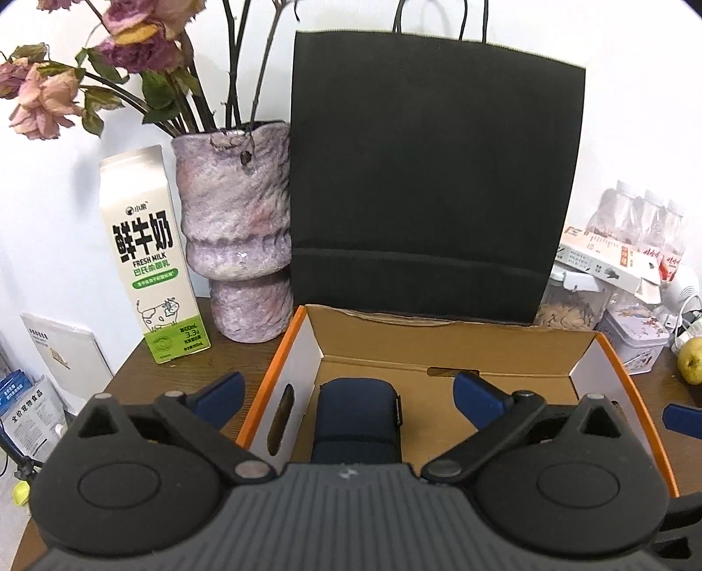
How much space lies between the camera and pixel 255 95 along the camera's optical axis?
0.313 m

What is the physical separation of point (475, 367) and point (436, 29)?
0.375 meters

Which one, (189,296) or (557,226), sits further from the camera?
(189,296)

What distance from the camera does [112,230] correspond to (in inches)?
9.53

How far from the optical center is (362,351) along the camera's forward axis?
33.5 centimetres

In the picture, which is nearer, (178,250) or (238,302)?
(178,250)

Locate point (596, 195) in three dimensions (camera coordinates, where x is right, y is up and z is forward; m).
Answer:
(0.328, 0.130, 0.329)

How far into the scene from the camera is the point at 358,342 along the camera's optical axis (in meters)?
0.330

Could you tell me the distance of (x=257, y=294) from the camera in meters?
0.342

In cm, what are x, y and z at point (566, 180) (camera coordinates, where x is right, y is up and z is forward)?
(18.5, 9.6, 22.3)

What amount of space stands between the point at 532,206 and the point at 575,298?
0.454 feet

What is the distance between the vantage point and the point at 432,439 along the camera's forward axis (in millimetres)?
264

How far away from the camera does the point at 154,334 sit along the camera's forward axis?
311 millimetres

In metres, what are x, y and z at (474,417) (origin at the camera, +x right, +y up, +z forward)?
(0.048, -0.048, 0.113)

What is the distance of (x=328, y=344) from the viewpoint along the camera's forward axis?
337 millimetres

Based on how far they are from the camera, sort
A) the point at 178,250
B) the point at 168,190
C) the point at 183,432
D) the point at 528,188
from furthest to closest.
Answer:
1. the point at 178,250
2. the point at 168,190
3. the point at 528,188
4. the point at 183,432

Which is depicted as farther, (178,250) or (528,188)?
(178,250)

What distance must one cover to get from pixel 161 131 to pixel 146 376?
0.316m

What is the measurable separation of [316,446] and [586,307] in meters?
0.325

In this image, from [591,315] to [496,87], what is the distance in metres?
0.276

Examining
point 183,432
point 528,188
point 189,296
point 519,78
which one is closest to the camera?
point 183,432

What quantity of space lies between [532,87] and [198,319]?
0.394 meters

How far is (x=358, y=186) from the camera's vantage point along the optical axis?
0.870 feet
